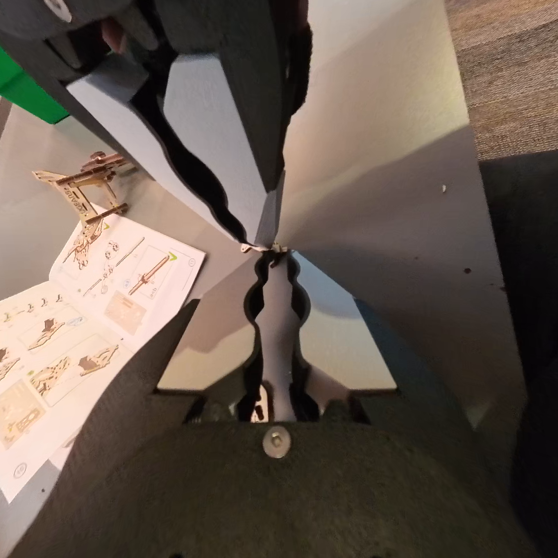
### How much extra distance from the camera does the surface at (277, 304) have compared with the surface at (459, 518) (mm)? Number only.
110

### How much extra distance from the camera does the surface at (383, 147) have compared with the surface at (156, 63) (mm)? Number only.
74

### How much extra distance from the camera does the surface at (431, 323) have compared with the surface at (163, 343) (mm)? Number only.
43

